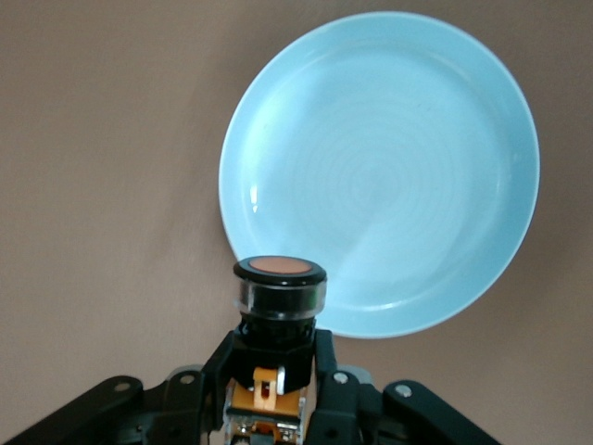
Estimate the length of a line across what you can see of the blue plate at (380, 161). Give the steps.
True span: about 18.4 cm
Edge pixels: (262, 69), (503, 270)
Span in the image = sqrt((503 - 262)^2 + (270 - 69)^2) = 314 px
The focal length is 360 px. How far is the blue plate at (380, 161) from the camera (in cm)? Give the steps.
Distance = focal length * true span / span in the image = 360 * 18.4 / 314 = 21.1 cm
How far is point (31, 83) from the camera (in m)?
0.20
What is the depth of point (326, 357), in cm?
13.5
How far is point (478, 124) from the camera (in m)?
0.21
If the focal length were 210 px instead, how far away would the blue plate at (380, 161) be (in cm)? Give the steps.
Distance = focal length * true span / span in the image = 210 * 18.4 / 314 = 12.3 cm
